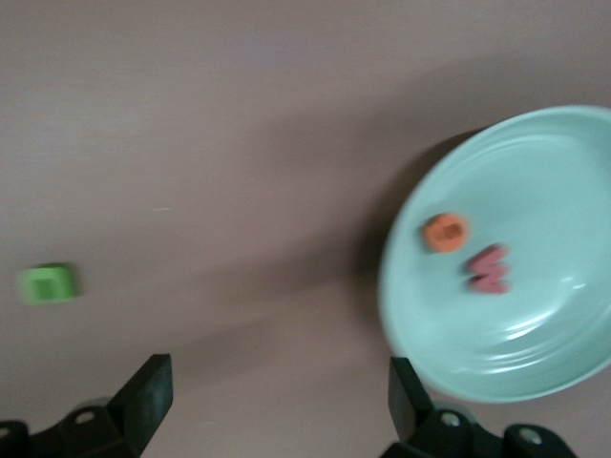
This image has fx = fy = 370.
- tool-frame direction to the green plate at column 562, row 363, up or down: down
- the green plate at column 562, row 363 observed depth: 26.6 cm
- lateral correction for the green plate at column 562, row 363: 19.7 cm to the right
